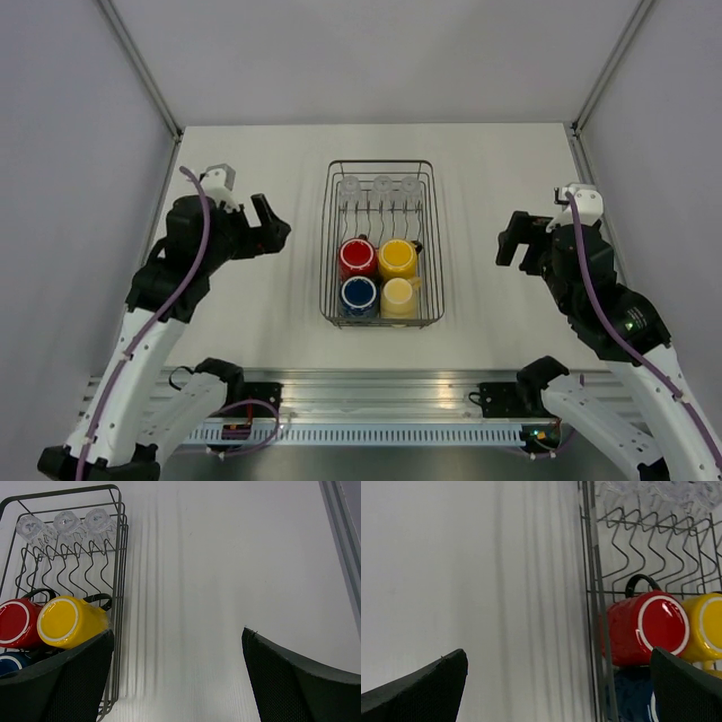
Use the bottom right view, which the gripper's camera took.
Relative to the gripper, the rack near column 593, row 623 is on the right.
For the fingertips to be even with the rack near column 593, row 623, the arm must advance 7.3 in.
